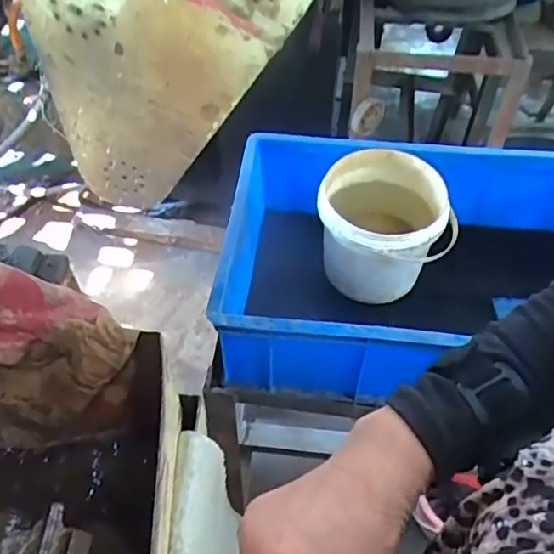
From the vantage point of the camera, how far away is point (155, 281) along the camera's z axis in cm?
161.4

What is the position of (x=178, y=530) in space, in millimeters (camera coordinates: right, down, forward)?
(-84, 214, 471)

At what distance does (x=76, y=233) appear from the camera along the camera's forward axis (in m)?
1.715

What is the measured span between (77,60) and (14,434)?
940 millimetres

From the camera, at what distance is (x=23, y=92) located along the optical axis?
177.0 cm

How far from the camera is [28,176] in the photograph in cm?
202.3

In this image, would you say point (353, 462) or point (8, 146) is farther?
point (8, 146)

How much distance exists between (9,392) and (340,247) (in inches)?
15.73

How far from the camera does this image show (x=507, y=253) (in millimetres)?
892

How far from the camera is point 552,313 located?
33.0cm

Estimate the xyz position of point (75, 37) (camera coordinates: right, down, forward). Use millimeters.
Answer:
(-423, -502, 1170)

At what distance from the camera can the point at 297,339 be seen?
0.587m

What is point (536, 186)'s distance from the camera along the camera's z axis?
796 mm

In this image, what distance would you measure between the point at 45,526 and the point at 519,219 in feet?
2.460

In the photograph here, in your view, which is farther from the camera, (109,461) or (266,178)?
(266,178)

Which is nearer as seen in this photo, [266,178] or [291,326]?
[291,326]

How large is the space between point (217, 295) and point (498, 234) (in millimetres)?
504

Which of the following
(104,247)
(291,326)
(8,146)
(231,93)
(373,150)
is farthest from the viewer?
(8,146)

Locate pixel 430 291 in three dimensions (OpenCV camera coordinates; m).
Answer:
(0.221, 0.020, 0.805)

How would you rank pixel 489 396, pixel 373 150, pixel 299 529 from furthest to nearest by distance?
pixel 373 150 → pixel 489 396 → pixel 299 529

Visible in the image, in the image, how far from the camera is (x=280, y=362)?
2.098 feet

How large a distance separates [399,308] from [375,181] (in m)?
0.199

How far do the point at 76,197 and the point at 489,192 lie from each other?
1278 mm
